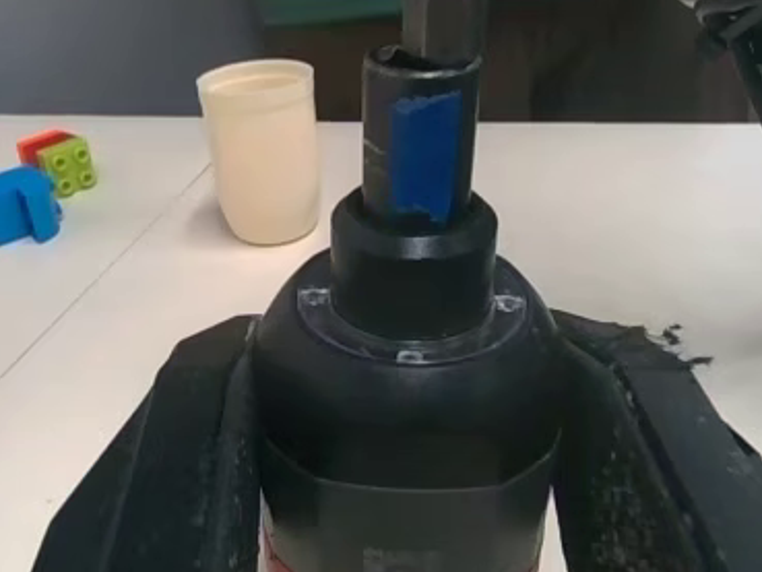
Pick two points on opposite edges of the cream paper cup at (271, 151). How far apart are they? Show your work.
Physical size ≈ 6.4 cm
Edge pixels: (211, 157), (318, 147)
Apparent size = sqrt((318 - 211)^2 + (157 - 147)^2) = 107 px
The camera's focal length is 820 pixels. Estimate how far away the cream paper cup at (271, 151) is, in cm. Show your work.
Distance = focal length * physical size / apparent size = 820 * 6.4 / 107 = 49.0 cm
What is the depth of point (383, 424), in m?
0.073
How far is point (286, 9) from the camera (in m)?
0.799
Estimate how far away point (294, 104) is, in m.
0.469
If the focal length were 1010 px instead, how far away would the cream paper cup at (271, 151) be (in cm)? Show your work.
Distance = focal length * physical size / apparent size = 1010 * 6.4 / 107 = 60.4 cm
